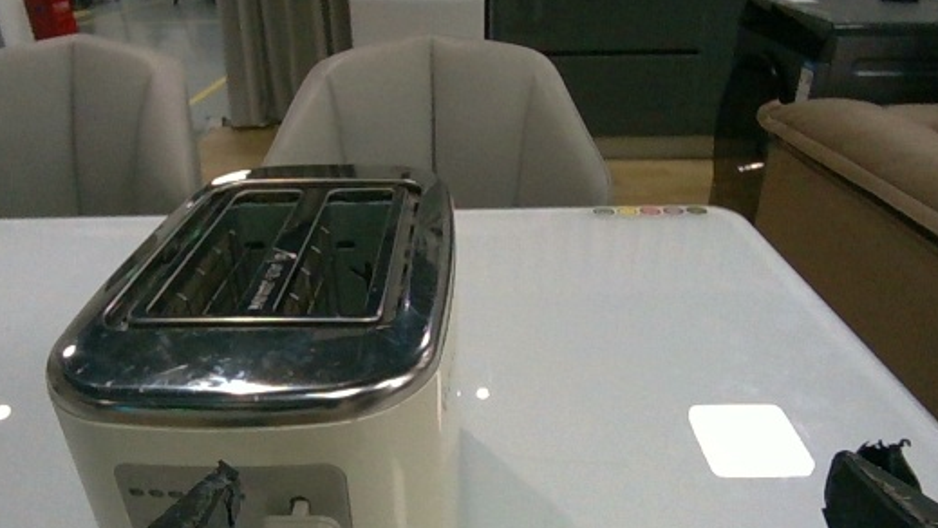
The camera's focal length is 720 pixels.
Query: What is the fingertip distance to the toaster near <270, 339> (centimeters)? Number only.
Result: 18.1
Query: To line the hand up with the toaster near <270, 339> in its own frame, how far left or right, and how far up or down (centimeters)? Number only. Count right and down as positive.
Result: -7.3, 7.1
